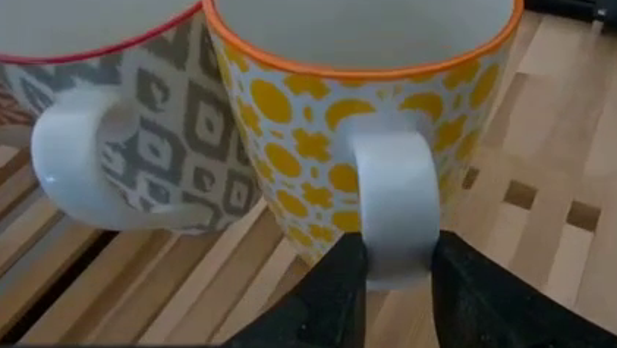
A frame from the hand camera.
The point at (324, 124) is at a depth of 10.8cm.
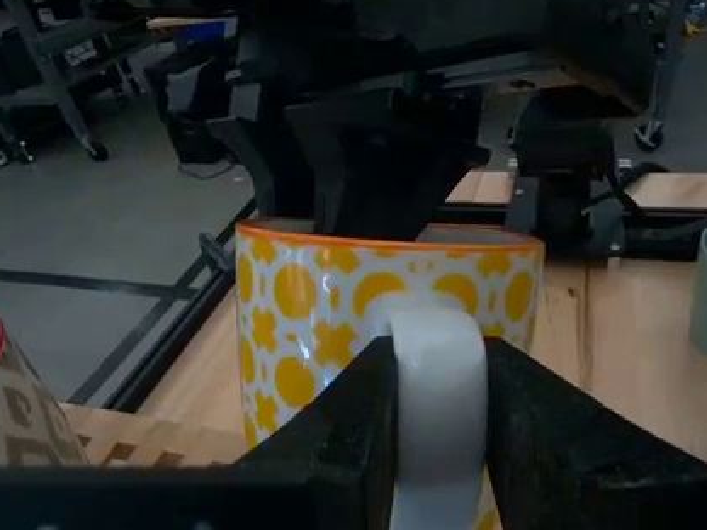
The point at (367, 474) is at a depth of 6.0cm.
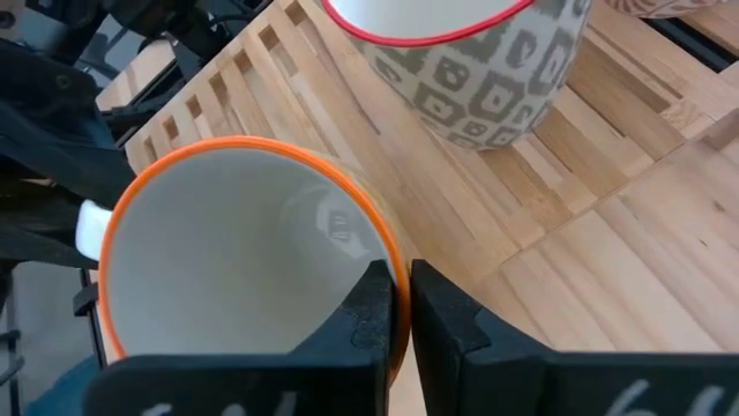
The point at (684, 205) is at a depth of 29.3cm.
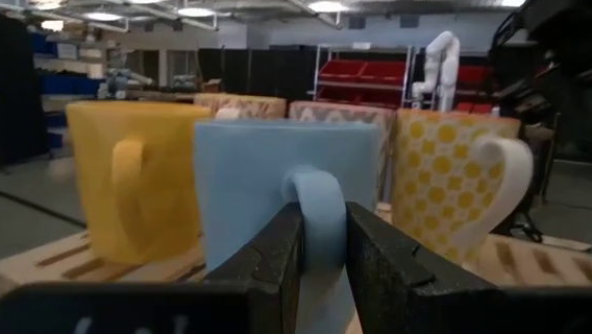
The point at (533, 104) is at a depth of 39.4cm.
